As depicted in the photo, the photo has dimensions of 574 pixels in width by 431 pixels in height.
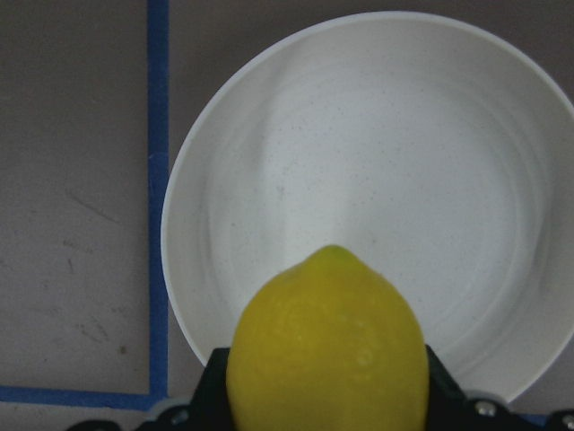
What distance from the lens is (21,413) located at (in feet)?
0.753

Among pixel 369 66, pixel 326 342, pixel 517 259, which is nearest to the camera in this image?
pixel 326 342

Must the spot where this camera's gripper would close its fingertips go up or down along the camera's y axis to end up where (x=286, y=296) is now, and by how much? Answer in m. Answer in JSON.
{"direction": "up", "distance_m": 0.032}

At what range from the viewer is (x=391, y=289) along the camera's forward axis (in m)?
0.175

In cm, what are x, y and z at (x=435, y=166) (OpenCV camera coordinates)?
(7.1, -2.4, 20.2)

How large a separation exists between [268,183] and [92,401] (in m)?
0.155

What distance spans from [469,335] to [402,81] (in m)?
0.133

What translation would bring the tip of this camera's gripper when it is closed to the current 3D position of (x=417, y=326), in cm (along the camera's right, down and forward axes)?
(4.0, -1.3, 0.8)

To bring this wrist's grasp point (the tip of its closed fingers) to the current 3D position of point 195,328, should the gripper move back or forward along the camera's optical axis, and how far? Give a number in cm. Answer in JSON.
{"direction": "forward", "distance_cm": 3.4}

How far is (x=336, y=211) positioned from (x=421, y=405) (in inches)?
4.01

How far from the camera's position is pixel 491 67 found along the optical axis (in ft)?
0.587

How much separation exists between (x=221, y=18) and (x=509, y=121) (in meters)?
0.141

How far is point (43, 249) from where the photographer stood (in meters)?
0.212

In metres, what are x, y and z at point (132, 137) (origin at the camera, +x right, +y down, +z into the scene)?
(-0.076, -0.037, 0.201)

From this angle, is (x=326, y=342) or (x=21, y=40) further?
(x=21, y=40)

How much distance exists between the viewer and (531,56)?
19.5 cm

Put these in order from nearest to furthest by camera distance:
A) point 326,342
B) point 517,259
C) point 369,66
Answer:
point 326,342, point 369,66, point 517,259

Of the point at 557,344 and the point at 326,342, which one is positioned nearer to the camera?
the point at 326,342

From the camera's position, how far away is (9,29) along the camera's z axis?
19.2 centimetres

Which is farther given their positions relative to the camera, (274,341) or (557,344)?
(557,344)

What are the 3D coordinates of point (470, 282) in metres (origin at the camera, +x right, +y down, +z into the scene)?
(0.093, 0.034, 0.213)

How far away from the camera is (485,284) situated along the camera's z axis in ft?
0.698

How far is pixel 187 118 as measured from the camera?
0.200 meters

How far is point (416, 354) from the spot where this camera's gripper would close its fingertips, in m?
0.044

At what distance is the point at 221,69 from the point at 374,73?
2.78 inches

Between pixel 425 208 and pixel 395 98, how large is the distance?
0.056 meters

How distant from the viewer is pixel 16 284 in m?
0.215
